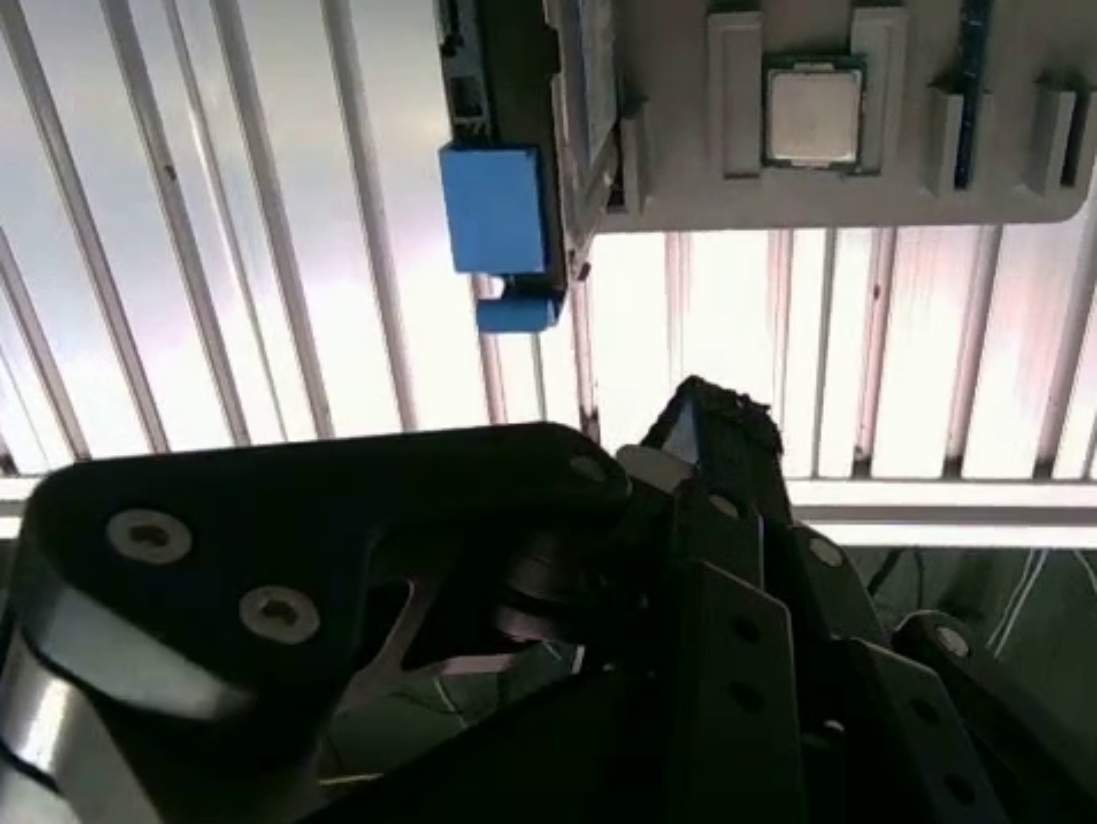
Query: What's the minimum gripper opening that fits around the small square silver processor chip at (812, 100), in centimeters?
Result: 3.1 centimeters
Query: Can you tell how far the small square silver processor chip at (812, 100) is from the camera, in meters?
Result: 0.311 meters
